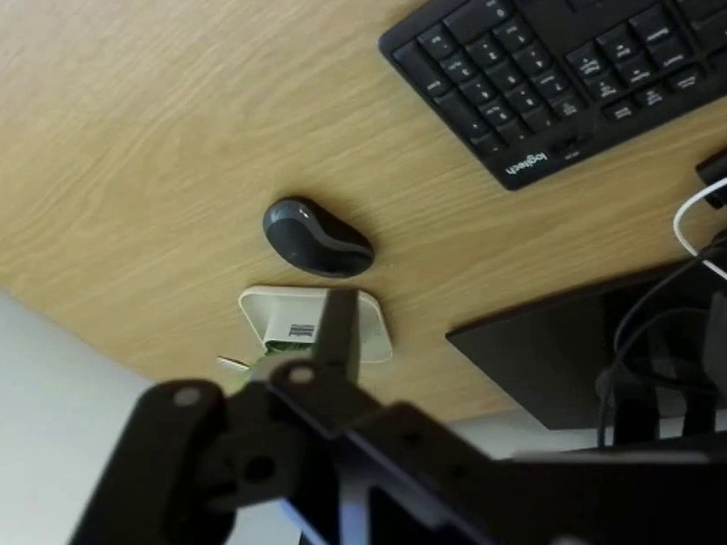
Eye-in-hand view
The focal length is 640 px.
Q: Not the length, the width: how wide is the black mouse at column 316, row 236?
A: around 5.4 centimetres
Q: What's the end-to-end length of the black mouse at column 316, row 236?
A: around 9.7 centimetres
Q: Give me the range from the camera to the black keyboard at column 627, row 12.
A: around 34.6 centimetres
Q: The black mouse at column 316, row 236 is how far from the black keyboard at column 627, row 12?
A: around 28.5 centimetres
